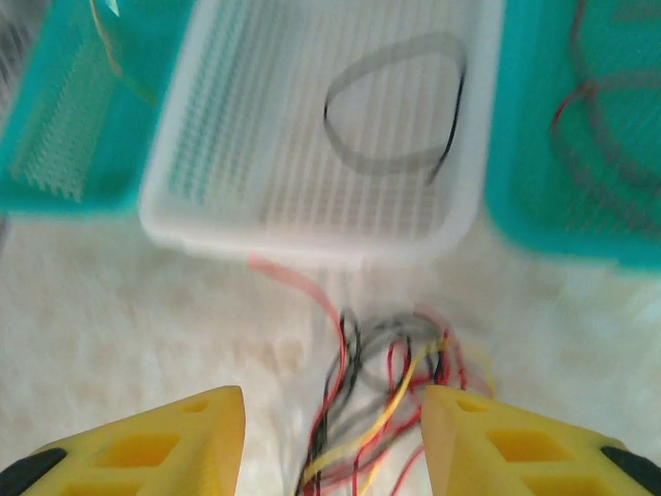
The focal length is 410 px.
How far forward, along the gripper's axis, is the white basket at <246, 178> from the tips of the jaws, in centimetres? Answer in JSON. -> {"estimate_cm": 32.9}
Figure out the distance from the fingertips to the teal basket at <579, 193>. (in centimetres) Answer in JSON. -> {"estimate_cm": 27.7}
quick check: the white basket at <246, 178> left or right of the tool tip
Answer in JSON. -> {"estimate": "left"}
